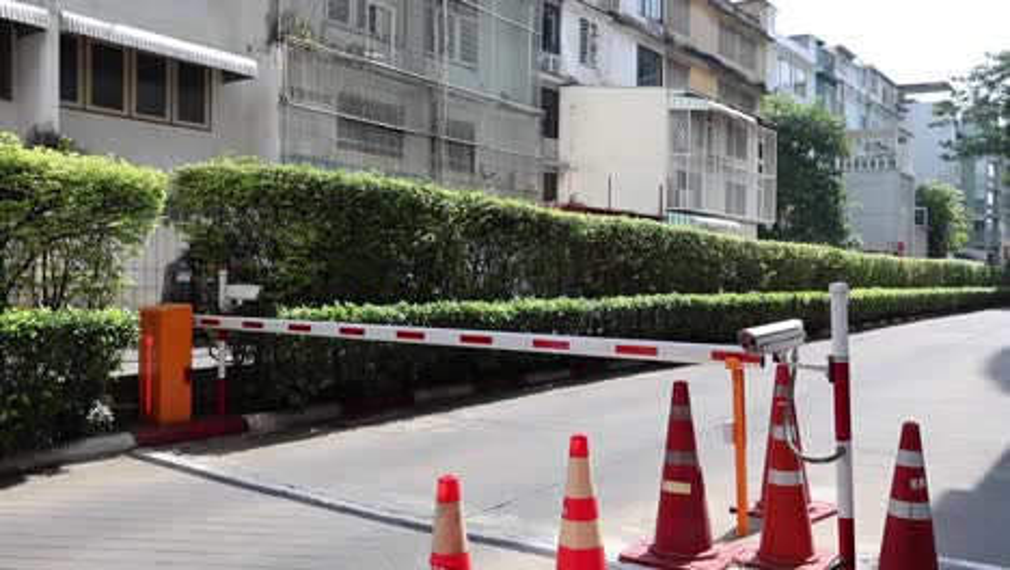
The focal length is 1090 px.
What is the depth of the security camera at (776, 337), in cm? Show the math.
Edge pixels: (740, 344), (805, 330)
Actual size ≈ 34.0 cm
Size in pixels = sqrt((805 - 740)^2 + (344 - 330)^2) = 66 px
Depth = focal length * actual size / size in pixels = 1090 * 34.0 / 66 = 561.5 cm
